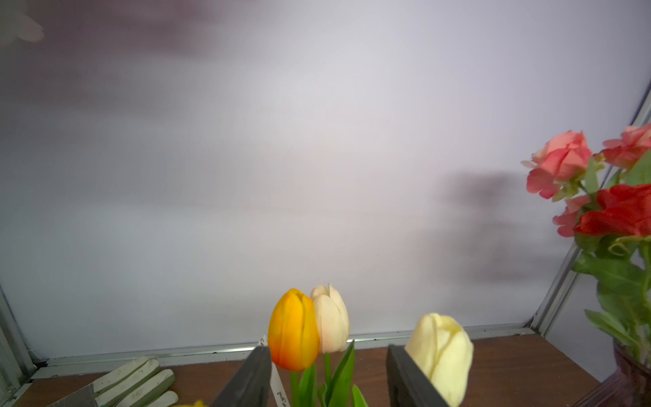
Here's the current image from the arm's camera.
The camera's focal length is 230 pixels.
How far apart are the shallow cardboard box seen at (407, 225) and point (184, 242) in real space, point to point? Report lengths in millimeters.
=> This photo doesn't show any shallow cardboard box.
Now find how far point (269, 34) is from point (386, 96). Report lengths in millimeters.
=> 190 millimetres
